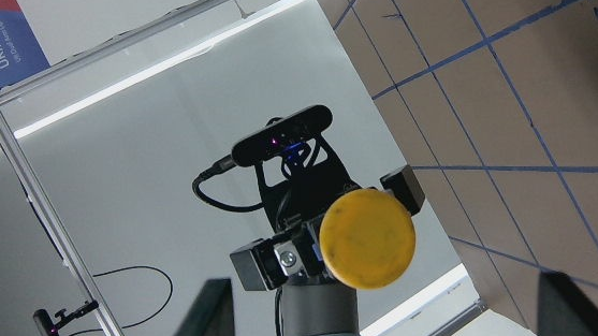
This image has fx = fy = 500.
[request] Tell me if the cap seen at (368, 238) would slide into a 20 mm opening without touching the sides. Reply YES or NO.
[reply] NO
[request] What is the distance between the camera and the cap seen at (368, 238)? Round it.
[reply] Looking through the camera, the cap seen at (368, 238) is about 20 cm away.
